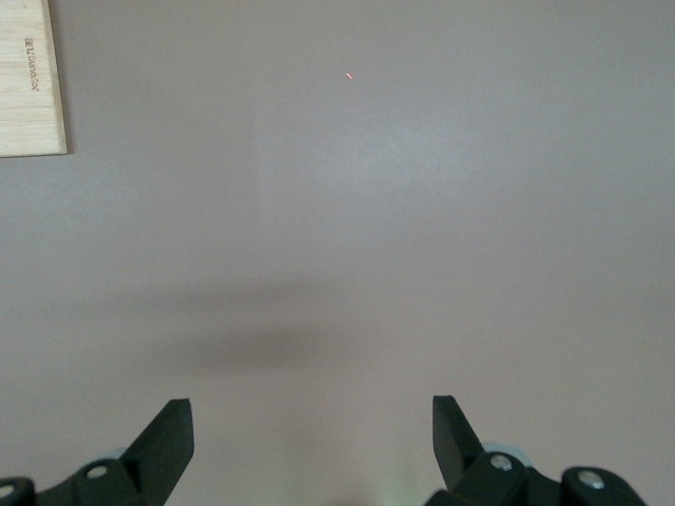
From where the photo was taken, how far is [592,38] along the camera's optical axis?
58.5 cm

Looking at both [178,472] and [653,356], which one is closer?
[178,472]

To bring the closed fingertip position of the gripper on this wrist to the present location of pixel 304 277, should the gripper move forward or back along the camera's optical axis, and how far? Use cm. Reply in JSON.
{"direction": "forward", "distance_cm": 45.5}

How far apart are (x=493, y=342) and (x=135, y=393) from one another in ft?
1.854

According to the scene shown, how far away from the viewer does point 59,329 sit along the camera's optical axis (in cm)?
62.2

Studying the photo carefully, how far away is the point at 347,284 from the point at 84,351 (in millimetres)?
420

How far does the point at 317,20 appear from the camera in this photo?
1.893 feet

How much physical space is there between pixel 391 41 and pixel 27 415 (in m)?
0.797

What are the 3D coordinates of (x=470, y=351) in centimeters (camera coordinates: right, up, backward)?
(20.5, -15.1, -63.6)

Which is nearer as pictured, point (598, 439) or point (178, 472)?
point (178, 472)

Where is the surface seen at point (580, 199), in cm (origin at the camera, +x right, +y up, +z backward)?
(36.3, 8.3, -61.1)

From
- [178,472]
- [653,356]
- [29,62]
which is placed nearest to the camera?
[178,472]

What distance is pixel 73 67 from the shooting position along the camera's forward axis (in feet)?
1.897

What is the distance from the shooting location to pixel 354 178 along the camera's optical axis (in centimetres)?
60.3

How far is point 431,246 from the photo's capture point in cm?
61.6

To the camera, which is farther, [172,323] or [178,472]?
[172,323]

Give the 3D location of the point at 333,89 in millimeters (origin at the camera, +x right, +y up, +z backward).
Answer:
(-9, 239, -588)

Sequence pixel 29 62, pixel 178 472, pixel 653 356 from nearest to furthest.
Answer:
pixel 178 472, pixel 29 62, pixel 653 356

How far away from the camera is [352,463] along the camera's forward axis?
654mm

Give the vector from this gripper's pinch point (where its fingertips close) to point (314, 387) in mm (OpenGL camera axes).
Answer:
(-28, -148, -475)

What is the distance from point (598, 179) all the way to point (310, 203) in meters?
0.434

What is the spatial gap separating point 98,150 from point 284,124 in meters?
0.274

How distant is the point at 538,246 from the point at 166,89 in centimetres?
59.8

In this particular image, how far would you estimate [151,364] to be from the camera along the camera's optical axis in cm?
63.0

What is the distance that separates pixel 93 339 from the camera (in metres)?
0.625

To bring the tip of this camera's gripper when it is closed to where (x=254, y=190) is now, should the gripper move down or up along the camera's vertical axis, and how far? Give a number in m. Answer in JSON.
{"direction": "up", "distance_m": 0.155}

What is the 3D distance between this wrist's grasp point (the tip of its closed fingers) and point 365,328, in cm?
47.1
